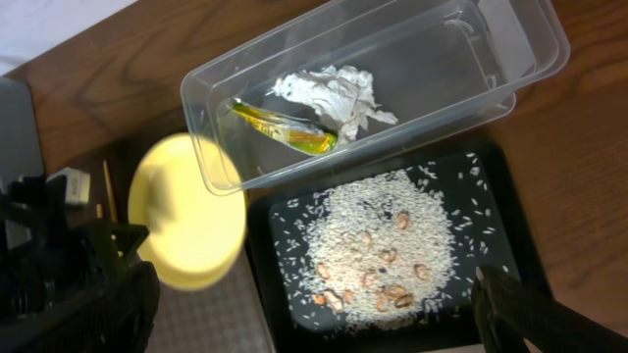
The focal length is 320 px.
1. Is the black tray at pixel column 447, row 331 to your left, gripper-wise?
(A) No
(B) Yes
(A) No
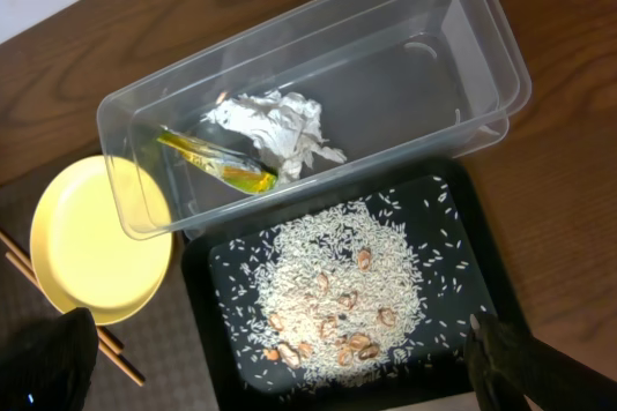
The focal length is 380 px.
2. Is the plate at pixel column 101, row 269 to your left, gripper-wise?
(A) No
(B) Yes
(B) Yes
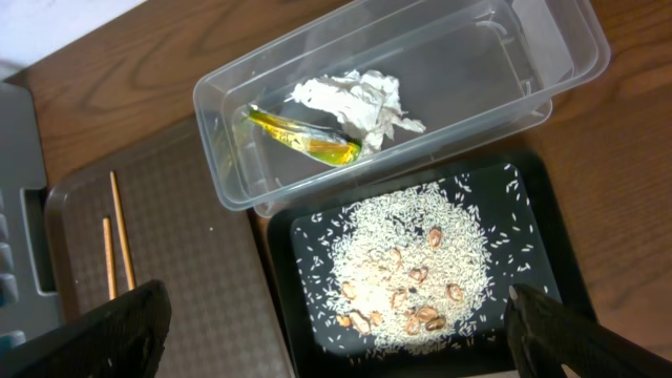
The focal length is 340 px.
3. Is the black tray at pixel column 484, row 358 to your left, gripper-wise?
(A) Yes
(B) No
(B) No
